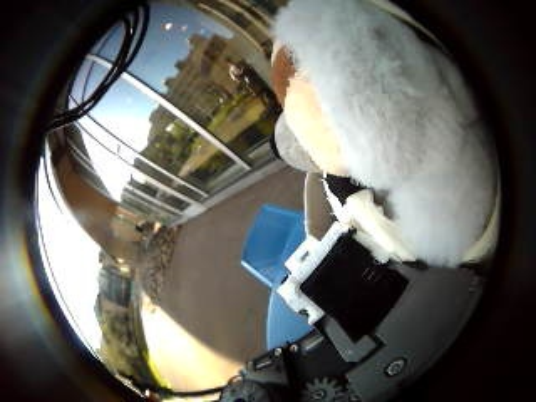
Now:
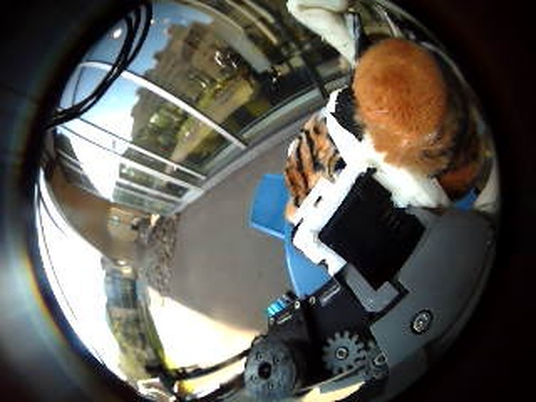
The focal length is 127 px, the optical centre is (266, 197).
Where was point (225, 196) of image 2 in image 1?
[225, 218]
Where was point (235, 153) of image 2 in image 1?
[239, 173]
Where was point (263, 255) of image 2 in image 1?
[256, 291]
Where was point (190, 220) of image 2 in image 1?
[189, 235]
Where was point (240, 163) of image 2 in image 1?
[243, 184]
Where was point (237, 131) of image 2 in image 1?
[243, 151]
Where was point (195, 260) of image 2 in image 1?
[187, 278]
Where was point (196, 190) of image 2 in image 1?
[198, 205]
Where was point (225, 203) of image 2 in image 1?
[224, 225]
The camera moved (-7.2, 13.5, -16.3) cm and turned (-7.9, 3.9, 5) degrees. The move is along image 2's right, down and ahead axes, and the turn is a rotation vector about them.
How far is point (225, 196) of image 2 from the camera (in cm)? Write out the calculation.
Same point in image 1: (225, 218)
Lens distortion: small
Without the rotation = (225, 218) rotated by (7.9, -3.9, -5) degrees = (217, 204)
Shift in x = 217 − 225 = -8 px, too small to triangulate
Estimated depth ≈ 208.4 cm
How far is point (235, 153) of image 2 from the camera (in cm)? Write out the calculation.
Same point in image 1: (239, 173)
Lens distortion: small
Without the rotation = (239, 173) rotated by (7.9, -3.9, -5) degrees = (226, 157)
Shift in x = 226 − 235 = -9 px, too small to triangulate
Estimated depth ≈ 184.4 cm
